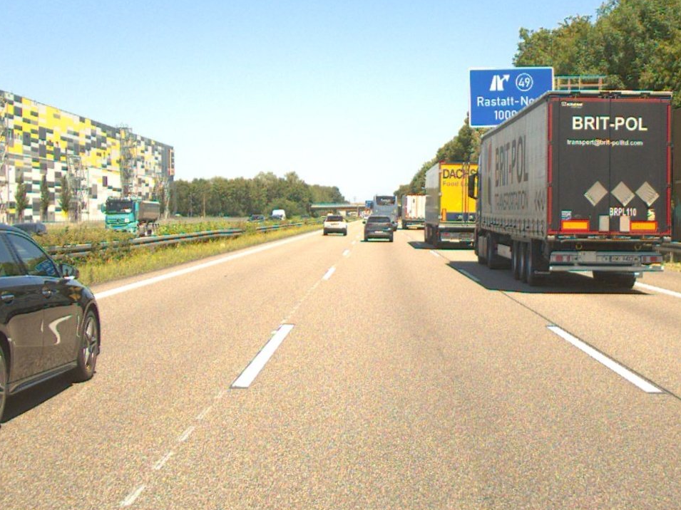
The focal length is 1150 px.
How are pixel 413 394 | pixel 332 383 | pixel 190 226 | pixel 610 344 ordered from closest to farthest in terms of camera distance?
pixel 413 394, pixel 332 383, pixel 610 344, pixel 190 226

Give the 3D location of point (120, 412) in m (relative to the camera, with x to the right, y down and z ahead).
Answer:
(-1.72, 1.17, 9.20)

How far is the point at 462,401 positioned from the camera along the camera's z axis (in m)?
9.75

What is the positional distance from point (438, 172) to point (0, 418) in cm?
4528

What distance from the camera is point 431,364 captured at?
1224cm

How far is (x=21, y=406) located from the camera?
341 inches

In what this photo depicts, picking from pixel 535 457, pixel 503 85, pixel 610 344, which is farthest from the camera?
pixel 503 85

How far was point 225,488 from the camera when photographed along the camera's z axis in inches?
261

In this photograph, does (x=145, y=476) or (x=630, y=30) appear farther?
(x=630, y=30)

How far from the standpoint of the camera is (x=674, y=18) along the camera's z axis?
209ft

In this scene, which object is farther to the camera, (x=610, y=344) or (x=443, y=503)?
(x=610, y=344)

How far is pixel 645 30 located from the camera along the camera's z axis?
63905 mm

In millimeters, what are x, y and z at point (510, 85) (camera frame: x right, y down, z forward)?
(8504, -8091, 56901)

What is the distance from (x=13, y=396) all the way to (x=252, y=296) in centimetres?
1366

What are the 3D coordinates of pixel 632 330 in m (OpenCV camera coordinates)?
(4.01, 1.00, 15.65)

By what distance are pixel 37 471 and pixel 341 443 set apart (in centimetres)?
204

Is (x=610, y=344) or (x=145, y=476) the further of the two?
(x=610, y=344)

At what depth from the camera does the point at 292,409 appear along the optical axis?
9.28m

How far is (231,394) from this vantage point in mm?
10057

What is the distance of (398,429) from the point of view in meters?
8.47

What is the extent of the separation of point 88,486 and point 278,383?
421cm

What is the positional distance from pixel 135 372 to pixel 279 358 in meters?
1.75

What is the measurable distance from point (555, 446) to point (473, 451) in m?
0.65
